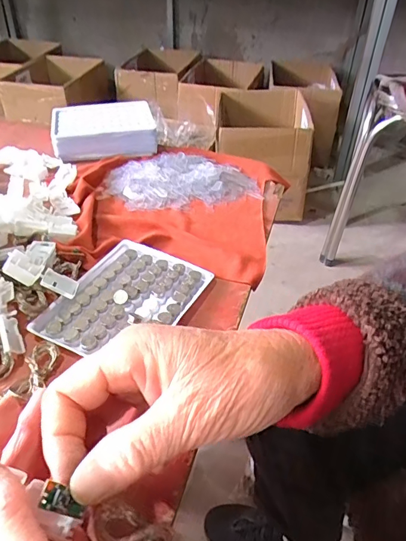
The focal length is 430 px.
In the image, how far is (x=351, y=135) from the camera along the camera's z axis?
1636 millimetres

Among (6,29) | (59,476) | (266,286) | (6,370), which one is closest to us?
(59,476)

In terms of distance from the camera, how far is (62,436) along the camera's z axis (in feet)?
0.604

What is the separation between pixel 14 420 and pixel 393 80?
3.696 feet

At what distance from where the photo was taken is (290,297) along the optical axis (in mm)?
1151

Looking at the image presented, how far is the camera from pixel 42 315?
32.1 cm

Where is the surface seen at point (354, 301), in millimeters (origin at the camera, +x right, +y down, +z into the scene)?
(84, 17, 240)

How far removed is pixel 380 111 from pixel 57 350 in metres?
1.000

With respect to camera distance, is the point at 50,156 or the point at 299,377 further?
the point at 50,156

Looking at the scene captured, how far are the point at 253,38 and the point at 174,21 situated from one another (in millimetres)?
436

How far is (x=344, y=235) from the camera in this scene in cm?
135.9

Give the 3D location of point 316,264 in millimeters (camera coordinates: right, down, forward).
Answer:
(328, -16, 1255)

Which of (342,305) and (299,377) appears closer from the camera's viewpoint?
(299,377)

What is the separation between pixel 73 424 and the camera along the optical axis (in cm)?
18.9

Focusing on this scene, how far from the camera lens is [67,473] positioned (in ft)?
0.573

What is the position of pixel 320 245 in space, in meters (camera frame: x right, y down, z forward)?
(0.354, -0.077, 1.305)

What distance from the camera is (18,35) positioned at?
7.785 ft

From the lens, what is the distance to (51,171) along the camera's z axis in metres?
0.525

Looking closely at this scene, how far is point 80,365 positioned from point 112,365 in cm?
1.5

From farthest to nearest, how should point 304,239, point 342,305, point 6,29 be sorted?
point 6,29, point 304,239, point 342,305

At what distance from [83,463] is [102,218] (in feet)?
0.992

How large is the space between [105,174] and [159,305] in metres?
0.250
